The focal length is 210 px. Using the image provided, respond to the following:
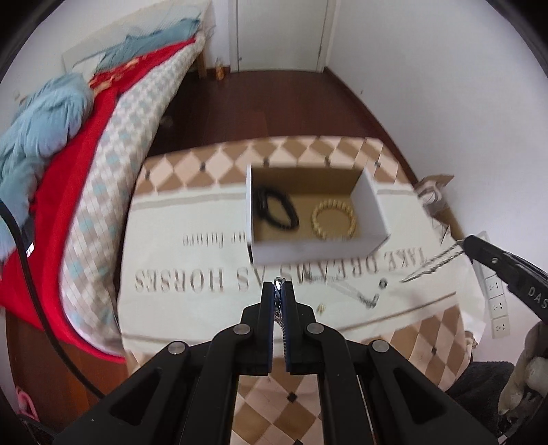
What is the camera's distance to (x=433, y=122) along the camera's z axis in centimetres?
69.8

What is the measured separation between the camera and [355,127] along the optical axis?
3.990 feet

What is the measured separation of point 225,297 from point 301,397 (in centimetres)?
17.2

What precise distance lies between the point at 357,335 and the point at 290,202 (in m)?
0.223

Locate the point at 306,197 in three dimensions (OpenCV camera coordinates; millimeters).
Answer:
(52, -58, 348)

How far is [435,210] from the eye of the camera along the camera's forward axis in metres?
0.720

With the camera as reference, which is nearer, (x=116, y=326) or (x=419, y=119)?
(x=116, y=326)

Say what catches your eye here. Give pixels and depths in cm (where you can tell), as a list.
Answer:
- black ring (383,283)
- thin silver chain (434,264)
- black bracelet (277,207)
- wall sockets (496,301)
- gold beaded bracelet (333,219)
- white cardboard box (314,253): 26.6 cm

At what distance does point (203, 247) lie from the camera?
0.298 metres

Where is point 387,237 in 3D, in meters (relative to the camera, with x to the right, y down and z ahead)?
(0.145, 0.007, 0.246)

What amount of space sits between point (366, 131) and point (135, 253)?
1.434 meters

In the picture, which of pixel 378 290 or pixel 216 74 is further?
pixel 216 74

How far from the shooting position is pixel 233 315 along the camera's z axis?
257mm

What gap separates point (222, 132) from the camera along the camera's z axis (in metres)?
1.096

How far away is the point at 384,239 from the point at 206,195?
286 millimetres

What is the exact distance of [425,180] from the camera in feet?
1.991

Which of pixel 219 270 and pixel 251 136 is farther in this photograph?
pixel 251 136

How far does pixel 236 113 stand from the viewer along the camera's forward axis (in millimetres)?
1199
